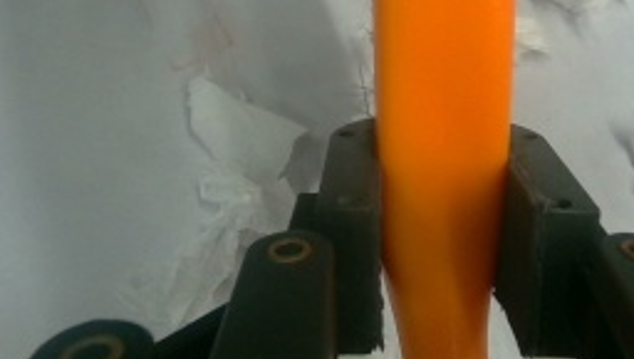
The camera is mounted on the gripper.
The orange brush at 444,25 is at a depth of eight centimetres.
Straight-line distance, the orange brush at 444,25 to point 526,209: three centimetres.
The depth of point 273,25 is twenty centimetres.
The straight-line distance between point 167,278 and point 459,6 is fourteen centimetres.
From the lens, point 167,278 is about eighteen centimetres away.
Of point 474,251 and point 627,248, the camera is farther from point 474,251.
